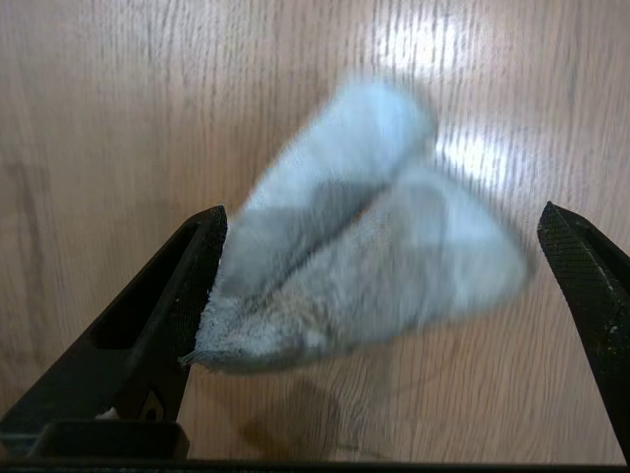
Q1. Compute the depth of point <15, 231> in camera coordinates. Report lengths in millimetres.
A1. 506 millimetres

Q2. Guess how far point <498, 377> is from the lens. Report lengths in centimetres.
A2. 45.2 centimetres

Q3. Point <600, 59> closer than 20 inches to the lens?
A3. yes

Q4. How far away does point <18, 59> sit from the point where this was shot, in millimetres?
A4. 465 millimetres

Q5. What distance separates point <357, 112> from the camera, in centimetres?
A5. 41.7 centimetres

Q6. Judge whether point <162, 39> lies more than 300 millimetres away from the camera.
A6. yes

